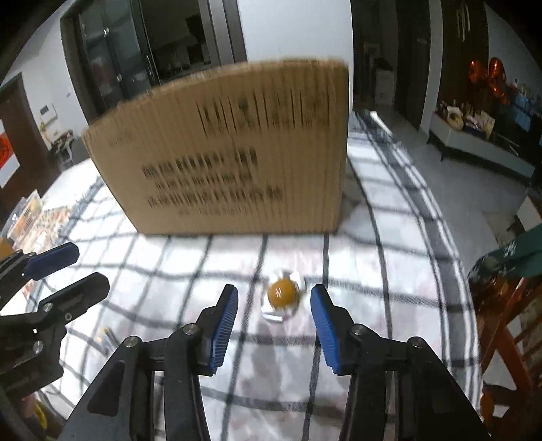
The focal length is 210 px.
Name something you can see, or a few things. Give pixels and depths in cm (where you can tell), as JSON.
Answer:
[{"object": "wooden chair", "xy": [512, 359]}, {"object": "checked cloth", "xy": [390, 271], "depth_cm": 17.0}]

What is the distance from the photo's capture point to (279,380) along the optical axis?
5.04 inches

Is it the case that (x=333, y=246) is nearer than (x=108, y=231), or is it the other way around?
(x=333, y=246)

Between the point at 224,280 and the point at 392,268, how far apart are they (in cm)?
15.9

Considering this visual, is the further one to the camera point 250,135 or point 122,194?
point 122,194

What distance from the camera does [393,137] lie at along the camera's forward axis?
0.318 metres

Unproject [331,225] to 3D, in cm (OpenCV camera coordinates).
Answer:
(5.4, -0.7, 19.0)

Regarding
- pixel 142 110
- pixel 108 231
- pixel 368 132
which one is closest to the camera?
pixel 142 110

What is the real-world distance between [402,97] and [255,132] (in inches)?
127.90

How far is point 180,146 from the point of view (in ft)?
0.437

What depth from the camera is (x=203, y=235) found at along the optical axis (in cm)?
22.5

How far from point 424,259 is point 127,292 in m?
0.320

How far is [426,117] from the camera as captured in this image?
63.85 inches

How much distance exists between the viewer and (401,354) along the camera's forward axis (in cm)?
6.3

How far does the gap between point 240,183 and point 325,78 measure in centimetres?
9.9

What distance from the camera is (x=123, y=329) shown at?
159 millimetres

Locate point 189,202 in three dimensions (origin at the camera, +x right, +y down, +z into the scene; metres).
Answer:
(-0.077, -0.029, 0.179)

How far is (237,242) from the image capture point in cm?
21.3
